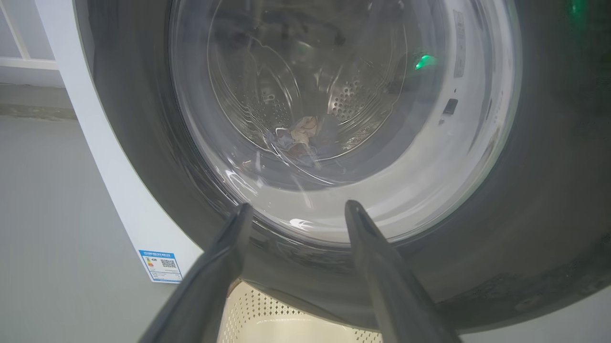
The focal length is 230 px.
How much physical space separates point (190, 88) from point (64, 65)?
0.442 ft

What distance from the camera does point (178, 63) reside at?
26.0cm

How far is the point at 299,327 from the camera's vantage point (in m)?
0.469

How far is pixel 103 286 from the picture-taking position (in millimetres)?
468

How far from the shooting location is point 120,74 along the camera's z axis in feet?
0.693

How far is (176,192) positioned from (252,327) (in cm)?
32.7

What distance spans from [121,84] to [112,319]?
470 mm

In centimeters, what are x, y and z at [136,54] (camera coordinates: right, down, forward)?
(-16.4, -10.6, 21.9)

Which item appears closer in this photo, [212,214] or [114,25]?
[114,25]

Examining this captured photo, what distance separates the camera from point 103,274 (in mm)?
486

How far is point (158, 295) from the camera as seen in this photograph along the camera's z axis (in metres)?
0.472

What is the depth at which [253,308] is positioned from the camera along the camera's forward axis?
1.439 feet

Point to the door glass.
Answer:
(334, 118)

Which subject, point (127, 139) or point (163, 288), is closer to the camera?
point (127, 139)

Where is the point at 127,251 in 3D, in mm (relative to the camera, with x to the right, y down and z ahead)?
(-420, 206, 535)

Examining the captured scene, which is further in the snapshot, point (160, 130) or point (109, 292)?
point (109, 292)

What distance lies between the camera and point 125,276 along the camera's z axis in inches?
19.41

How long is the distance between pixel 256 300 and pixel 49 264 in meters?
0.474

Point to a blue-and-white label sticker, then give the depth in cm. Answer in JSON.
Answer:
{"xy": [160, 264], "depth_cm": 43.4}
